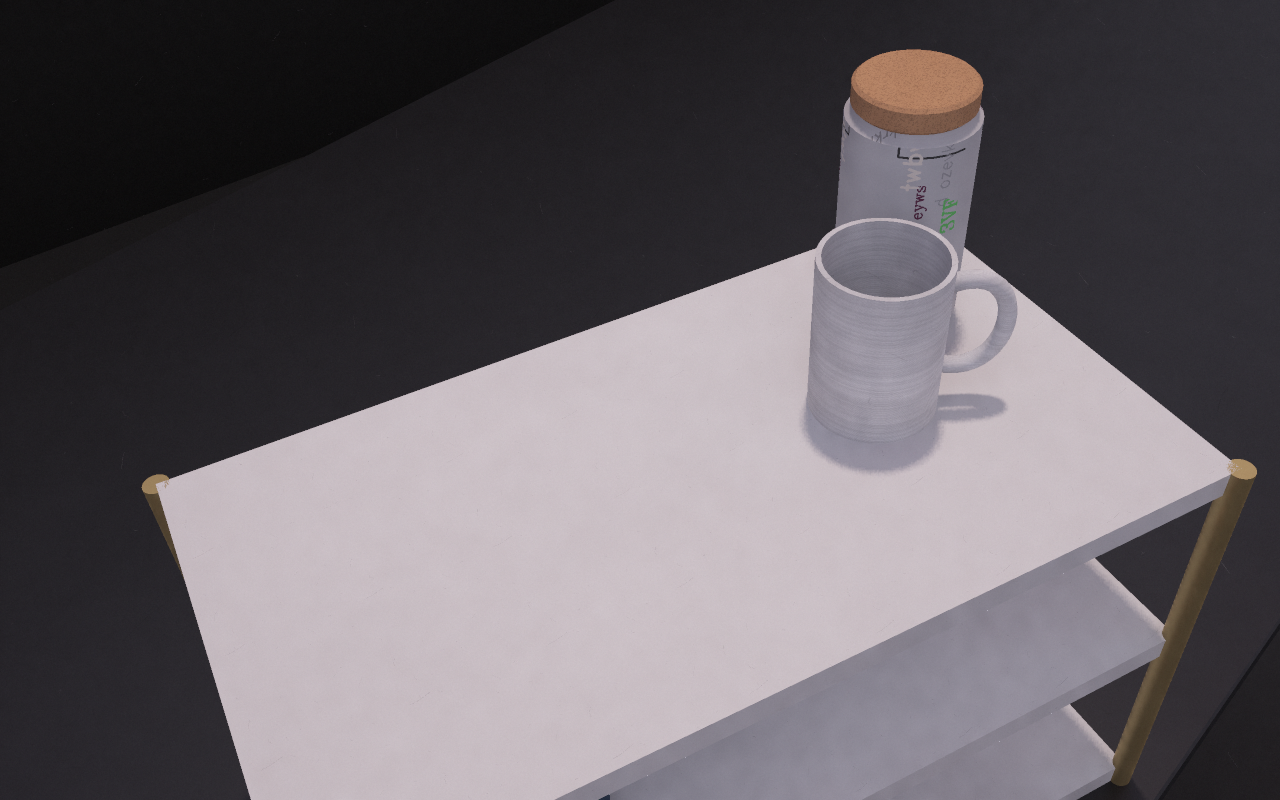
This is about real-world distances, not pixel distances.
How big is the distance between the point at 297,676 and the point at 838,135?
3.499 feet

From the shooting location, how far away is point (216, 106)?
291.8cm

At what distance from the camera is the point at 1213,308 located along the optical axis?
1192 mm

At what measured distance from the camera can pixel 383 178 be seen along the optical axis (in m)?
1.438

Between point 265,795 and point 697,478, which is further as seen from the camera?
point 697,478

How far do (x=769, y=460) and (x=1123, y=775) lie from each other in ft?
1.221

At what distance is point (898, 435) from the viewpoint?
65.8 centimetres

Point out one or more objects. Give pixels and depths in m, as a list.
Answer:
- mug (890, 339): 0.612 m

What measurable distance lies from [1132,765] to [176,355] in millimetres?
923

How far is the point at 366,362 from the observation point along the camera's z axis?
1.194 metres

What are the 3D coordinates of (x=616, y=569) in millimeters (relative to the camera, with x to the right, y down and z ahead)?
(-12, 83, 606)

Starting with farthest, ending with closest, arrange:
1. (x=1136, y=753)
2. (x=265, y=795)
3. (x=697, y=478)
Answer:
(x=1136, y=753), (x=697, y=478), (x=265, y=795)

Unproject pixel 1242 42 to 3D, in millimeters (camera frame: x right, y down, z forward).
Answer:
(768, -455, 1576)

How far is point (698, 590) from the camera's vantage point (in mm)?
594

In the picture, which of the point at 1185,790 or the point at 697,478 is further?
the point at 1185,790

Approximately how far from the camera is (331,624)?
59.0 cm

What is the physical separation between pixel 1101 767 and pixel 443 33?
2.746 metres

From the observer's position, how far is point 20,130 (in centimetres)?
268.8
